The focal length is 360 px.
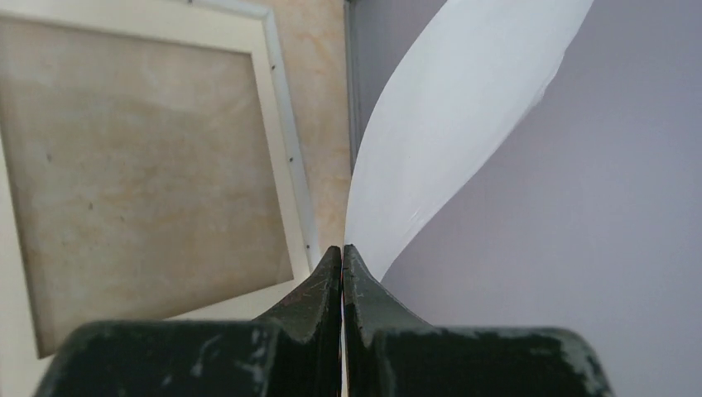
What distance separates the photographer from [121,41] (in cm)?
39.1

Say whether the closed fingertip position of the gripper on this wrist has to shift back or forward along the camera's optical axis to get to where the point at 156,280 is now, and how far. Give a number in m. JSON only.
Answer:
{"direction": "forward", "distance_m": 0.228}

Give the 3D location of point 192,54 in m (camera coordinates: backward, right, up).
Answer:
(-0.440, -0.197, 0.182)

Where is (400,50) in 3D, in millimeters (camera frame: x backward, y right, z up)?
(-612, 84, 258)

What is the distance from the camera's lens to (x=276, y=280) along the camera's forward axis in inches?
18.39

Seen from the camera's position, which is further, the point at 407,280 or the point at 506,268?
the point at 407,280

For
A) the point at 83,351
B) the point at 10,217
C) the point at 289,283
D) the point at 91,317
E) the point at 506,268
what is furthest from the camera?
the point at 289,283

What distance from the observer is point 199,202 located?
1.377 ft

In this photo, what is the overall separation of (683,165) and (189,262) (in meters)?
0.504

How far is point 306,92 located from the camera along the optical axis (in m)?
0.549

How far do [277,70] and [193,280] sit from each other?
294 millimetres

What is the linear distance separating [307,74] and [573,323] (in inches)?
19.02

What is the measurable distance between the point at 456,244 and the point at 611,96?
0.250 metres

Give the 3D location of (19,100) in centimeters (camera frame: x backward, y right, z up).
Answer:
(-32.8, -30.8, 9.3)

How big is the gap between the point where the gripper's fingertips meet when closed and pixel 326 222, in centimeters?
38.7

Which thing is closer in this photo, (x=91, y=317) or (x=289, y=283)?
(x=91, y=317)

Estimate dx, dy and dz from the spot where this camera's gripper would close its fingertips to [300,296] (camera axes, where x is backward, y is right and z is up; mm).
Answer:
(60, -9, -3)

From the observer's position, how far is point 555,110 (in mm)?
414

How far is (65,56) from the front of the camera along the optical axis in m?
0.355

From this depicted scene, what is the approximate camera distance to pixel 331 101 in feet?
1.901

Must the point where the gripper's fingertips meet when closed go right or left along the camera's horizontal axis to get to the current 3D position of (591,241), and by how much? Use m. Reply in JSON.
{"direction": "right", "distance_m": 0.259}

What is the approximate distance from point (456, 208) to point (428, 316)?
0.166 metres

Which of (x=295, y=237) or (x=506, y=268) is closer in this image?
(x=506, y=268)

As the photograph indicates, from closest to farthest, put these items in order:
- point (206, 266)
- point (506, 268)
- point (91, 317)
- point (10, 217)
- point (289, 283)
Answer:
point (10, 217) → point (91, 317) → point (206, 266) → point (506, 268) → point (289, 283)

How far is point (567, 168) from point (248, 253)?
0.389m

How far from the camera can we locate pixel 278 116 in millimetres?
487

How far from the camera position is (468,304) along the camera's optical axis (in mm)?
481
